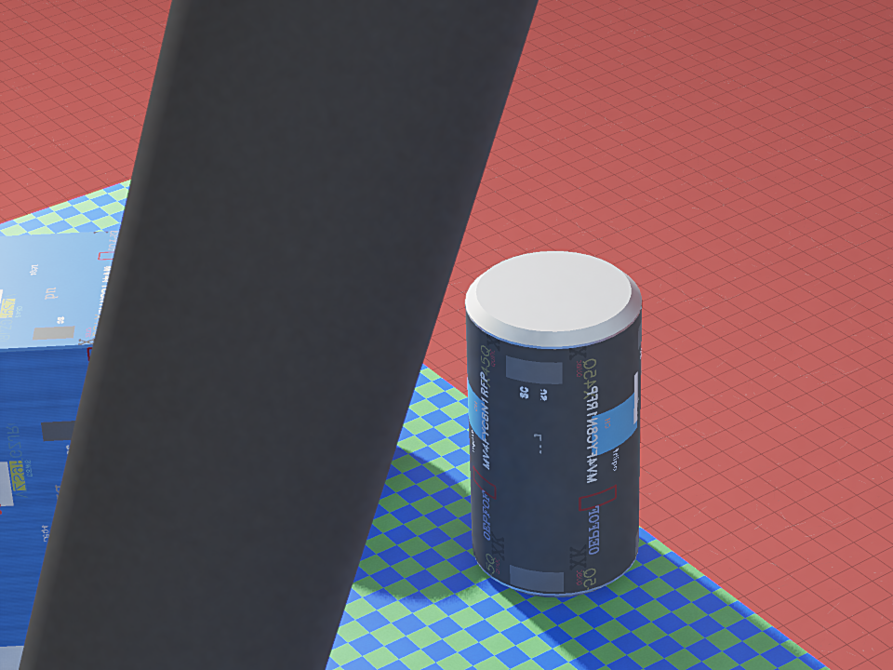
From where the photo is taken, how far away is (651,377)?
2470 mm

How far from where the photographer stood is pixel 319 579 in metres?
0.530

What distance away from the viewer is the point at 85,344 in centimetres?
79.1

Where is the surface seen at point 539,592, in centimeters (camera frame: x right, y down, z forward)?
(3.6, 9.9, 100.4)

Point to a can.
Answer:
[554, 422]

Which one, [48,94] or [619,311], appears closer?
[619,311]

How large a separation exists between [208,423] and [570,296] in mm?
476

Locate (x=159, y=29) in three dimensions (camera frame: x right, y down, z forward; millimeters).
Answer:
(-349, -371, 3155)

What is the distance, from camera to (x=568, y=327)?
94.7 cm

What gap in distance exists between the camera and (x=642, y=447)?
7.782ft

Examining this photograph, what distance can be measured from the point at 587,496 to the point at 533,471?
2.4cm

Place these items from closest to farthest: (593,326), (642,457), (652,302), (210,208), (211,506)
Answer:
1. (210,208)
2. (211,506)
3. (593,326)
4. (642,457)
5. (652,302)

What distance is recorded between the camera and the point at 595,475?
97.7 centimetres

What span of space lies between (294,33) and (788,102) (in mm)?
2535

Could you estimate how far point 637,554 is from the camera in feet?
3.384

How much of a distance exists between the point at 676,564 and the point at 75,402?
0.312 m

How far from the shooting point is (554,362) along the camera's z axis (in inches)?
37.27

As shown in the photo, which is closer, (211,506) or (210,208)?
(210,208)
